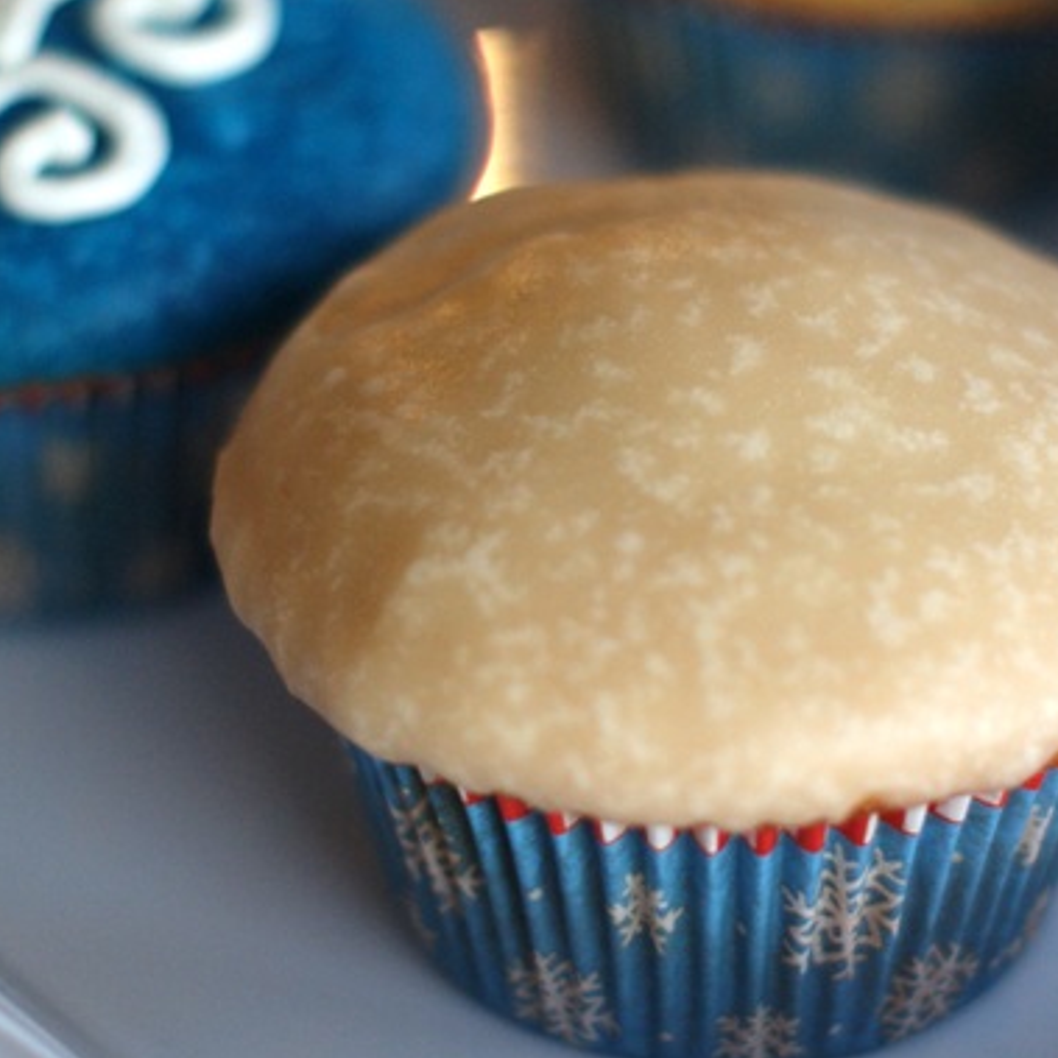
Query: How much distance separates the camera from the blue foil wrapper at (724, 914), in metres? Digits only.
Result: 0.295
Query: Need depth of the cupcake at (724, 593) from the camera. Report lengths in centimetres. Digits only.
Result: 28.0
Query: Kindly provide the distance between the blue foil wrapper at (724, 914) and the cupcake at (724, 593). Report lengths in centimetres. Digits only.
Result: 3.0
